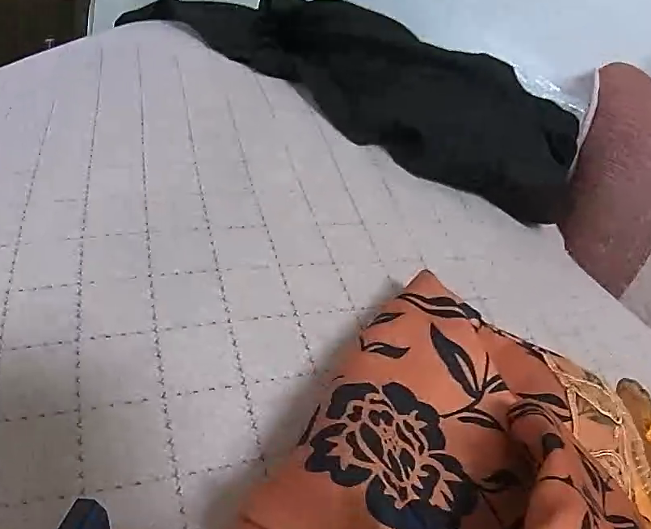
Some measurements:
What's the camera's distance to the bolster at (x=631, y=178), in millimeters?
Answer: Around 443mm.
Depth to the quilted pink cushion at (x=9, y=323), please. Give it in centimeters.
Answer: Around 18.1cm.
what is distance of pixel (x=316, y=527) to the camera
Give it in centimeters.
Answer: Around 13.8cm.
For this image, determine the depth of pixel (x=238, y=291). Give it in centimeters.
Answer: Around 24.0cm.
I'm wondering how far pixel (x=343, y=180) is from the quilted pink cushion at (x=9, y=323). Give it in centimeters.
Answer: Around 24.3cm.
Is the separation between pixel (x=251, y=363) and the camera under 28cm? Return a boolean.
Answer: True
